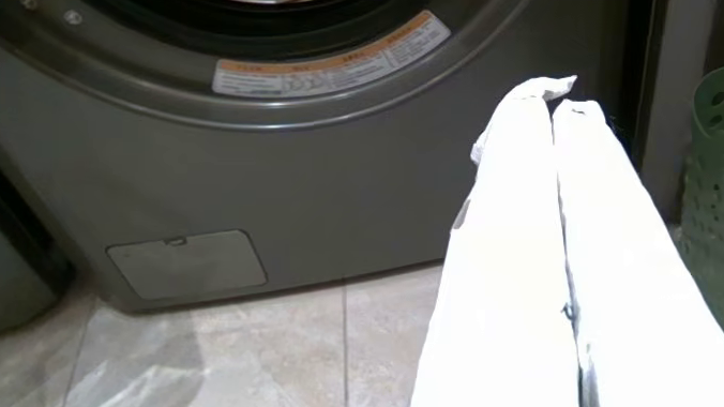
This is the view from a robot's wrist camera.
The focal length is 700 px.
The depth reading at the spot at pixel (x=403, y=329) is 35.3 inches.
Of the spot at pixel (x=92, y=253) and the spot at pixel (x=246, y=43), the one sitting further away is the spot at pixel (x=92, y=253).
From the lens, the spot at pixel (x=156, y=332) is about 37.8 inches away.
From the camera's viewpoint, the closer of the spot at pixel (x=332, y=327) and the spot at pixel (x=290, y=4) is the spot at pixel (x=290, y=4).
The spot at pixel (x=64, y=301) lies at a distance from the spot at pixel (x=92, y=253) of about 7.3 inches.
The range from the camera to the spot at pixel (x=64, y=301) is 40.2 inches.
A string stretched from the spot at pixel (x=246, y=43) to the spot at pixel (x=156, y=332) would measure 17.0 inches.
